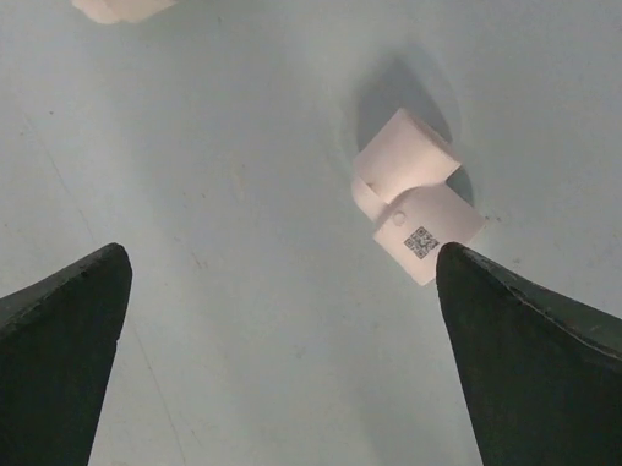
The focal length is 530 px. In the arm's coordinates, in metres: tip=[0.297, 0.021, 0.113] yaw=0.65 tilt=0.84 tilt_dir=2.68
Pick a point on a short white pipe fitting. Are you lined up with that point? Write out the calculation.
Short white pipe fitting: at (407, 163)
Spot straight below the gripper: (372, 202)
Error right in the picture ≈ 0.016 m
Error up in the picture ≈ 0.018 m
Picture right, in the arm's axes = (cos(yaw), sin(yaw)) = (cos(0.65), sin(0.65)) = (0.796, 0.605)
Picture up, in the arm's axes = (-sin(yaw), cos(yaw)) = (-0.605, 0.796)
Move = error right × picture right + error up × picture up = 0.016 × (0.796, 0.605) + 0.018 × (-0.605, 0.796) = (0.002, 0.024) m
New position = tip + move = (0.297, 0.021) + (0.002, 0.024) = (0.299, 0.045) m
Length of the move = √(0.002² + 0.024²) = 0.024 m
Lined up (within 0.02 m)? 0.024 ≥ 0.02, so no
